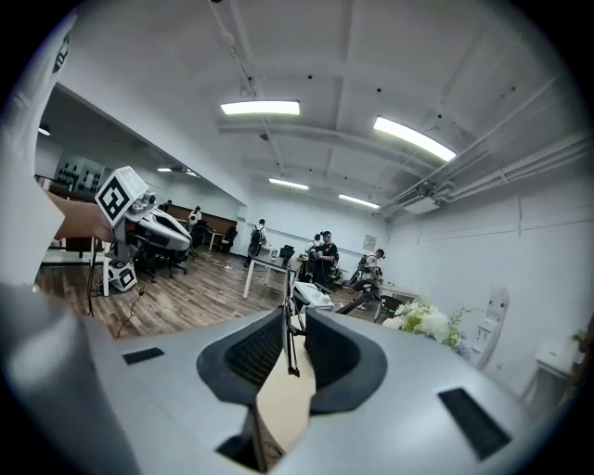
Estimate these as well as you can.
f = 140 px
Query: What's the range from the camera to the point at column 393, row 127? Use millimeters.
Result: 1167 mm
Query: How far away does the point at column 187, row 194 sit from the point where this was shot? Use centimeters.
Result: 488.3 cm
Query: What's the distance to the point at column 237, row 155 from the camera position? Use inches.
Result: 141.2 in
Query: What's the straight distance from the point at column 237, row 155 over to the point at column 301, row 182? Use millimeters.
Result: 2089 mm
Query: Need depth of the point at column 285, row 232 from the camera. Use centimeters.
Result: 486.4 cm
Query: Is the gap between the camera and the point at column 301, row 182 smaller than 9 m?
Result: Yes
